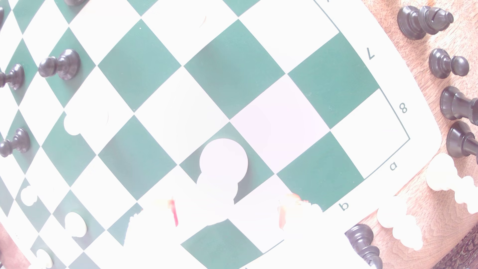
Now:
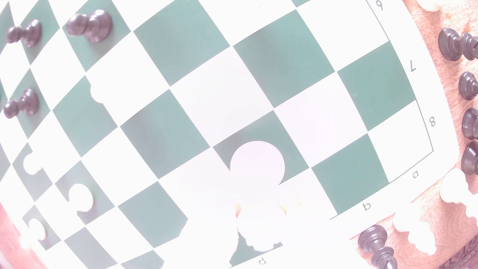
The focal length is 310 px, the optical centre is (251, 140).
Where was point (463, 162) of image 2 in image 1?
[448, 145]
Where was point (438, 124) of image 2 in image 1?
[410, 110]
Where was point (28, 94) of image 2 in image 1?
[19, 133]
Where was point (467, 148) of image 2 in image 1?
[451, 129]
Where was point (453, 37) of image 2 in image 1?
[413, 14]
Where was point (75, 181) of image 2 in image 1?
[68, 209]
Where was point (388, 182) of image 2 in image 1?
[363, 178]
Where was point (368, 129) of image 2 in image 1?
[330, 127]
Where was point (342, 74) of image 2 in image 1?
[293, 75]
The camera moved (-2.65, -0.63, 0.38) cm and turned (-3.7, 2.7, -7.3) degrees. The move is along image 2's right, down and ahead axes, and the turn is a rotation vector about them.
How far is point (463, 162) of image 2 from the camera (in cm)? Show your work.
Same point in image 1: (448, 145)
Lens distortion: too large to triangulate
Depth by eye: about 15.8 cm
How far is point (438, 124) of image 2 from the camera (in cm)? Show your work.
Same point in image 1: (410, 110)
Lens distortion: too large to triangulate
Depth by eye: about 15.0 cm
